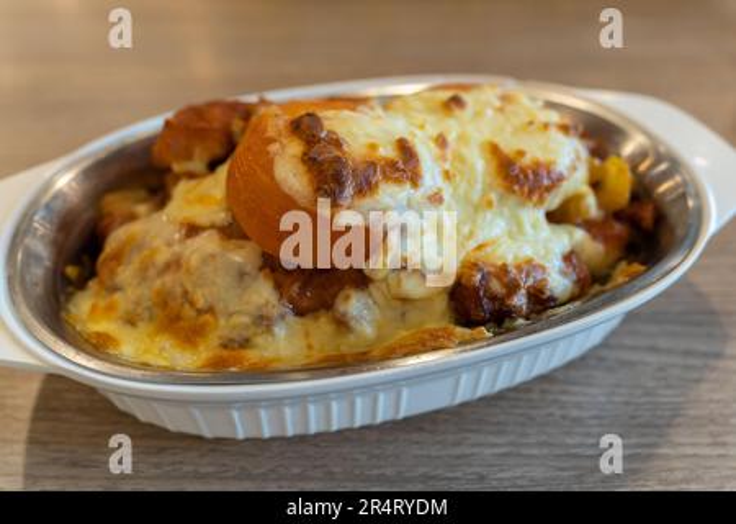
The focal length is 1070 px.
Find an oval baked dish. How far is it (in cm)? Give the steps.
Pixel: (363, 164)
Opposite edges: (69, 267), (648, 198)
Apparent size = √((648 - 69)² + (267 - 198)²) = 583 px
True size ≈ 16.2 cm
Depth = focal length × true size / apparent size = 1070 × 16.2 / 583 = 29.7 cm
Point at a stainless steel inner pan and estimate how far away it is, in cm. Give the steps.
Pixel: (130, 162)
Opposite edges: (7, 266), (699, 197)
Apparent size = √((699 - 7)² + (266 - 197)²) = 695 px
True size ≈ 21.1 cm
Depth = focal length × true size / apparent size = 1070 × 21.1 / 695 = 32.5 cm
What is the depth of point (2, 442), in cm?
29.6
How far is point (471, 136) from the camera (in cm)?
31.1
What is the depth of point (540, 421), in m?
0.305
